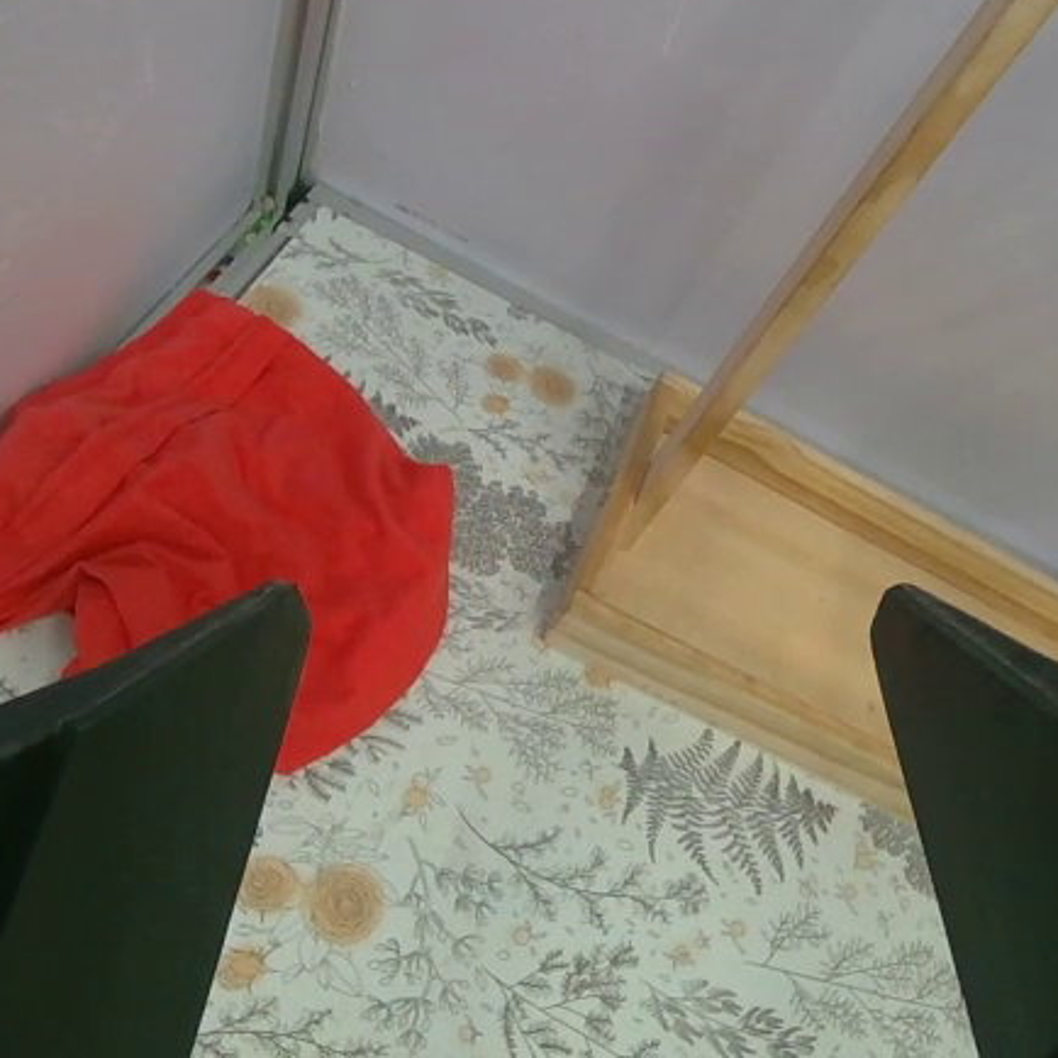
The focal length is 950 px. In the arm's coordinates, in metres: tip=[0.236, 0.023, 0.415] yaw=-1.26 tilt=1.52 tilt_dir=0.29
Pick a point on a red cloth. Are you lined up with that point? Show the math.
Red cloth: at (205, 466)
Going straight down, the gripper lands at: (274, 991)
Offset right in the image ≈ -0.094 m
Offset up in the image ≈ 0.255 m
Image right, in the arm's axes = (cos(yaw), sin(yaw)) = (cos(-1.26), sin(-1.26)) = (0.306, -0.952)
Image up, in the arm's axes = (-sin(yaw), cos(yaw)) = (0.952, 0.306)
Move = offset right · image right + offset up · image up = -0.094 · (0.306, -0.952) + 0.255 · (0.952, 0.306) = (0.214, 0.168) m
Goal = tip + move = (0.236, 0.023) + (0.214, 0.168) = (0.450, 0.191) m
Length of the move = √(0.214² + 0.168²) = 0.272 m
Lined up (within 0.02 m)? 0.272 ≥ 0.02, so no
